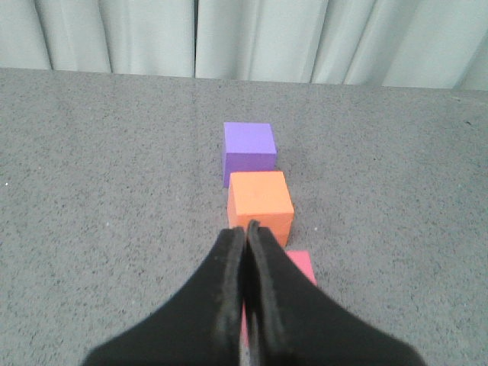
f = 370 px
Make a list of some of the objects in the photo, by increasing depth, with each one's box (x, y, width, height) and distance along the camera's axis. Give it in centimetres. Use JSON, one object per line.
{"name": "orange block", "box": [227, 171, 67, 75], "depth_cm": 38.5}
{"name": "purple block", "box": [223, 122, 54, 66], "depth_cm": 44.5}

